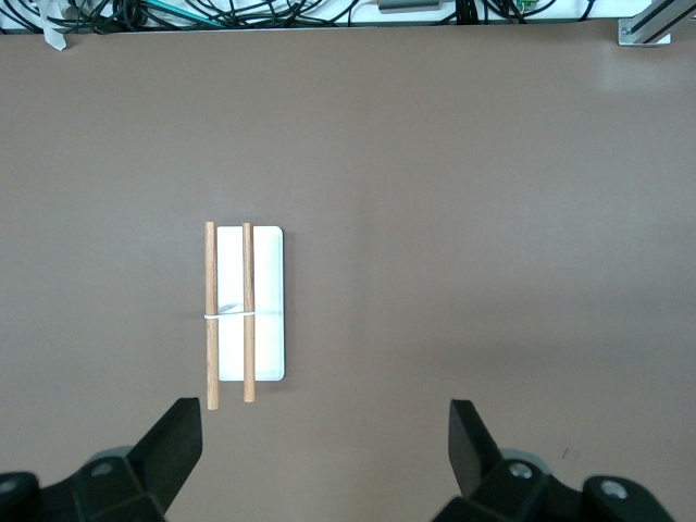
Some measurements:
the rack at x=251, y=310 forward separation from the jaw tips along the gripper's axis	0.396 meters
the rack at x=251, y=310 left/right of gripper	left
